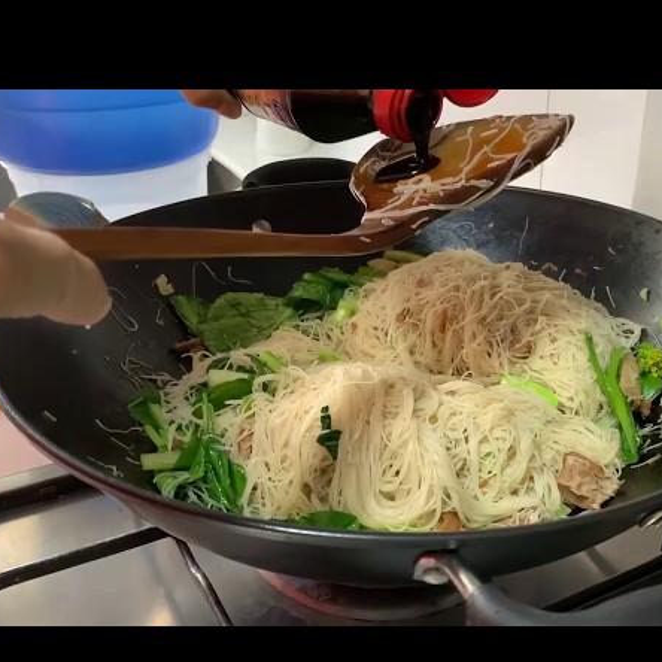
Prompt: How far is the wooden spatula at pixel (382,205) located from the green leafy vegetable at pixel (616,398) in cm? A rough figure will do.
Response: About 15 cm.

